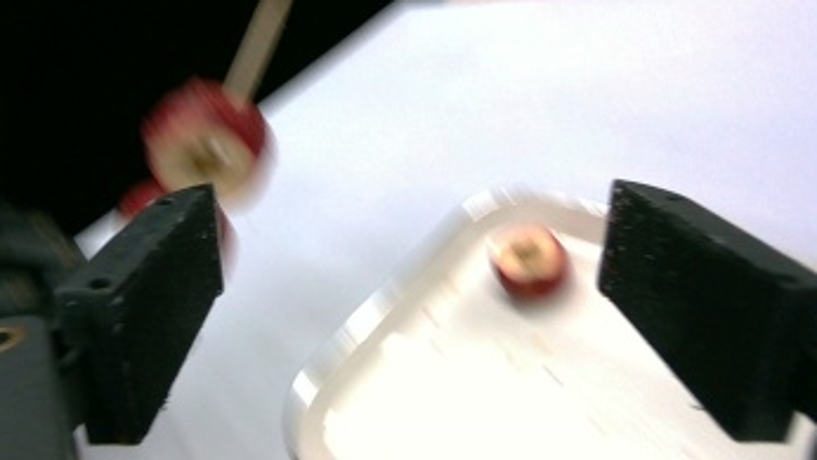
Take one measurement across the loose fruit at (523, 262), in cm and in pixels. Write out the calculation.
Actual size ≈ 2.7 cm
Edge pixels: (499, 275), (561, 244)
Size in the image = sqrt((561 - 499)^2 + (275 - 244)^2) = 69 px
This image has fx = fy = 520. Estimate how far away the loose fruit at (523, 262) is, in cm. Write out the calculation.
Distance = focal length * actual size / size in the image = 520 * 2.7 / 69 = 20.3 cm
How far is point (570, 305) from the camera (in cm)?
19.9
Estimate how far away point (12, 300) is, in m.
0.157
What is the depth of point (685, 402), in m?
0.156
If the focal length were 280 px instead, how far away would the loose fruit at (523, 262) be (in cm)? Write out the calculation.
Distance = focal length * actual size / size in the image = 280 * 2.7 / 69 = 11.0 cm
